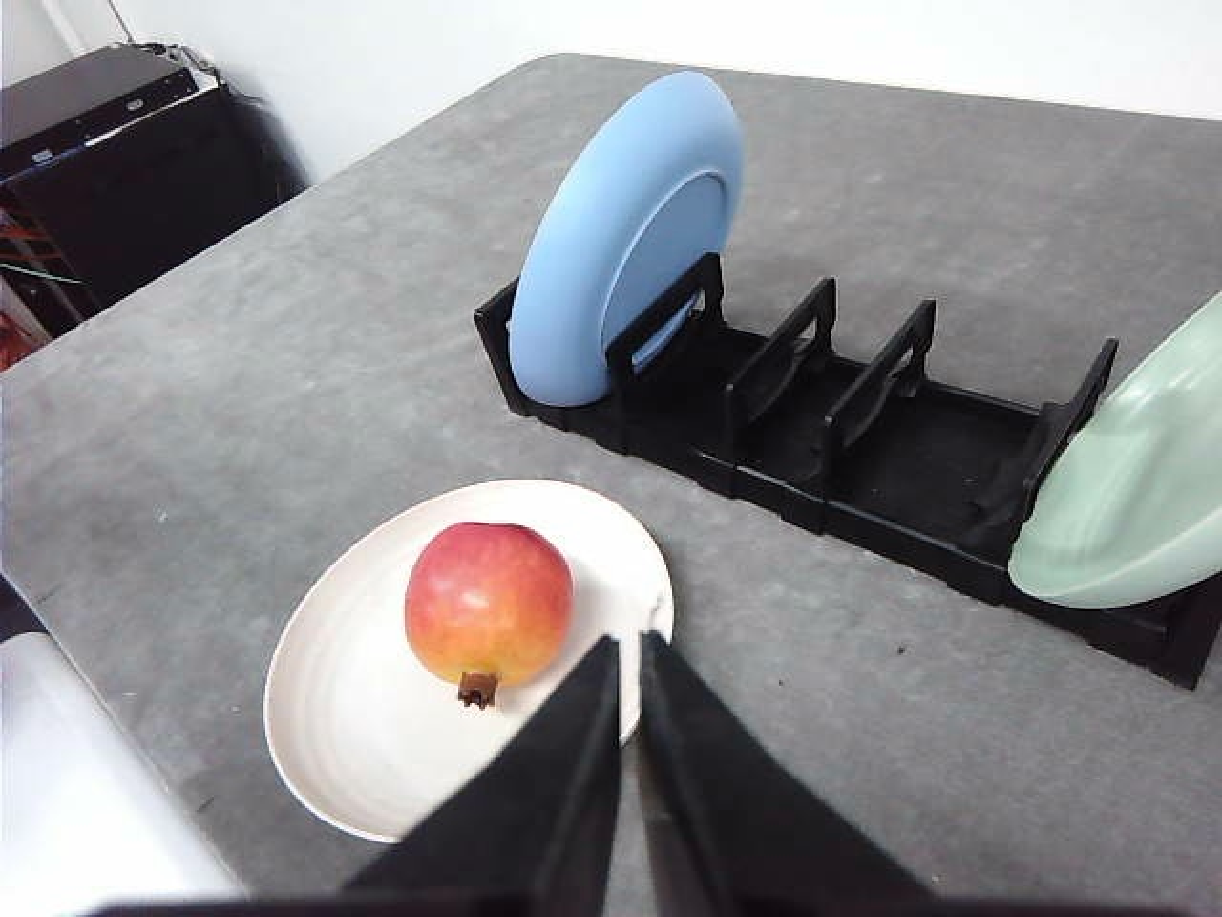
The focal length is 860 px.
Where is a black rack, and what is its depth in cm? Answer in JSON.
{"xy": [919, 469], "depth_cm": 45.8}
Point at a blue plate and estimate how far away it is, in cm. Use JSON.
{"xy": [646, 199], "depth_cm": 42.4}
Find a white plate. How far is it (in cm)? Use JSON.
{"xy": [375, 740], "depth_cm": 40.2}
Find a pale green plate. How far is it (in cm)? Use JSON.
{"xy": [1156, 472], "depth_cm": 39.0}
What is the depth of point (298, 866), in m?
0.38
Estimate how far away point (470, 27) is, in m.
1.12
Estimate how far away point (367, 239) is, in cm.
79.7
